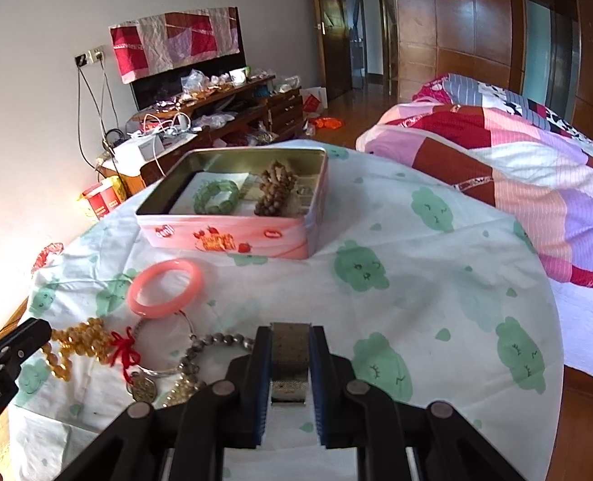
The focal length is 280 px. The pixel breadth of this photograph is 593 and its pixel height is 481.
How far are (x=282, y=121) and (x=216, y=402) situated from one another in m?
2.009

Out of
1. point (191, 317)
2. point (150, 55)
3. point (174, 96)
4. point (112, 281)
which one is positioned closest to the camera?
point (191, 317)

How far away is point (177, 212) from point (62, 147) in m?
1.304

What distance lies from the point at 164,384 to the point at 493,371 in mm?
248

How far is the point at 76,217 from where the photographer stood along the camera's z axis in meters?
1.167

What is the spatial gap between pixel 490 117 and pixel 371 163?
1.814 feet

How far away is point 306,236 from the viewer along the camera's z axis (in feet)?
0.811

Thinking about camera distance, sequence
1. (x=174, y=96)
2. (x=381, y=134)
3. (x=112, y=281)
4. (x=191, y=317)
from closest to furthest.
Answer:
1. (x=191, y=317)
2. (x=112, y=281)
3. (x=381, y=134)
4. (x=174, y=96)

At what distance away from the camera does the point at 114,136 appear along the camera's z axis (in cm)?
122.4

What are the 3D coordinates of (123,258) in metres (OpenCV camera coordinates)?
(-0.206, 0.018, 0.285)

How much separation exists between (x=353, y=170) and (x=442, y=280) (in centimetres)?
20.0

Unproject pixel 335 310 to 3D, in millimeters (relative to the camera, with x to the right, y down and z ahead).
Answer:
(31, 55, 215)

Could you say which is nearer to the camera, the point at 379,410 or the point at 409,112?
the point at 379,410

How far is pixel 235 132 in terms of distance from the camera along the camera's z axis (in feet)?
5.224

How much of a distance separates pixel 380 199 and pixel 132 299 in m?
0.286

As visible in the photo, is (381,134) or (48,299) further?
(381,134)

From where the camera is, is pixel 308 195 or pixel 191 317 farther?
pixel 308 195

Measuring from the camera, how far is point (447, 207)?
284 millimetres

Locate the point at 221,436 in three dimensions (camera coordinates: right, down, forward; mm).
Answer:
(-18, 46, 52)

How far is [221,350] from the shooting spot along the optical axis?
19.5cm

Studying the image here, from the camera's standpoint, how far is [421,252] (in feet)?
0.814

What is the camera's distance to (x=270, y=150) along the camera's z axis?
0.352 metres

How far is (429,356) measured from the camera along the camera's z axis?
172mm
